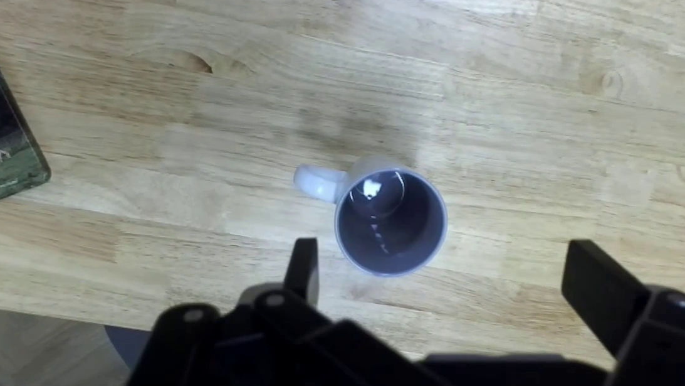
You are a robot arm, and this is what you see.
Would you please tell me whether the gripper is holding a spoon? No, it isn't.
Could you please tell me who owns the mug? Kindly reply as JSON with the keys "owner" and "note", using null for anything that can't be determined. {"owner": null, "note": "The photo doesn't show who owns the mug."}
How far is the mug at (392, 223) from me, looking through this camera? [metres] Return JSON. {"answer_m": 0.440}
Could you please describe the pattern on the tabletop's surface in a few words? Light wood grain
What distance separates the surface at (202, 80) from the camera? [metres] Return JSON. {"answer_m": 0.437}
Has the surface at (42, 373) got more than 2m of space between it and the camera? Return JSON. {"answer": false}
